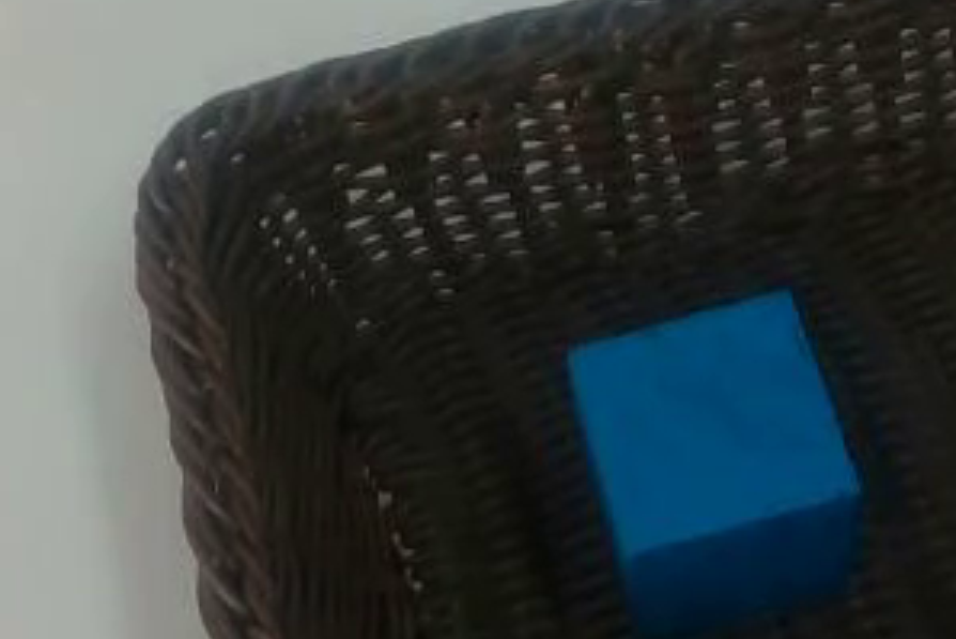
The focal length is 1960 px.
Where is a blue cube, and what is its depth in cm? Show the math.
Location: (717, 457)
Opposite edges: (681, 317), (765, 617)
Size in pixels = √((765 - 681)² + (617 - 317)²) = 312 px
Actual size ≈ 6.9 cm
Distance from the camera = focal length · actual size / size in pixels = 1960 · 6.9 / 312 = 43.3 cm
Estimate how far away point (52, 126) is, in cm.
52.6
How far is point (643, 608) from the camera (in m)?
0.412
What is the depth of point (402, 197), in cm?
46.1
